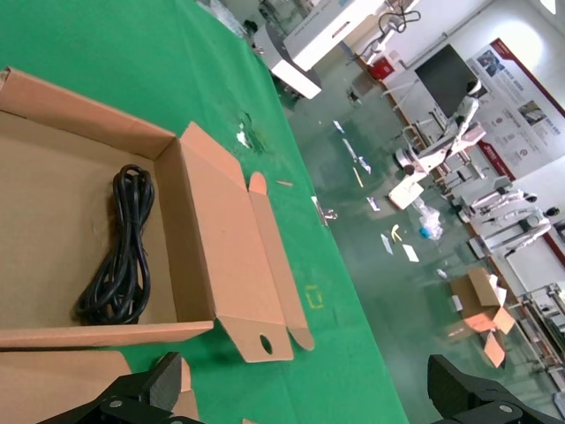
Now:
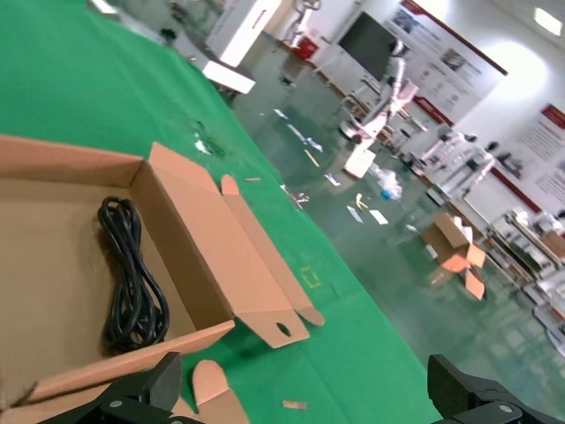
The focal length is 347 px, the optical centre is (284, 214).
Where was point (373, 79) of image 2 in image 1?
[442, 114]
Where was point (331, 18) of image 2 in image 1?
[414, 44]
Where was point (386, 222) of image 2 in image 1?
[417, 260]
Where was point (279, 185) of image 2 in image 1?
[310, 195]
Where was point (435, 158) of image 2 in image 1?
[486, 209]
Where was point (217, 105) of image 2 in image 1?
[271, 102]
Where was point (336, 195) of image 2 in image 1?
[373, 220]
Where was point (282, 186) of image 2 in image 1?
[313, 198]
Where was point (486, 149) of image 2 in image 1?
[544, 213]
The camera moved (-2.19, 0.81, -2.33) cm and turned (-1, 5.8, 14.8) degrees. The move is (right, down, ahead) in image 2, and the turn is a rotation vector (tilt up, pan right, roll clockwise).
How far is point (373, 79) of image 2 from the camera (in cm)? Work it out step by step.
Same point in image 1: (442, 114)
Lens distortion: small
Corrected for the turn = (442, 114) rotated by (1, -5.8, -14.8) degrees = (372, 80)
Shift in x = 372 - 373 = -1 px, too small to triangulate
Estimated depth ~ 726.8 cm
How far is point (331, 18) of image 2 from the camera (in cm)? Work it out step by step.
Same point in image 1: (414, 44)
Lens distortion: small
Corrected for the turn = (414, 44) rotated by (1, -5.8, -14.8) degrees = (330, 18)
Shift in x = 330 - 331 = -1 px, too small to triangulate
Estimated depth ~ 770.3 cm
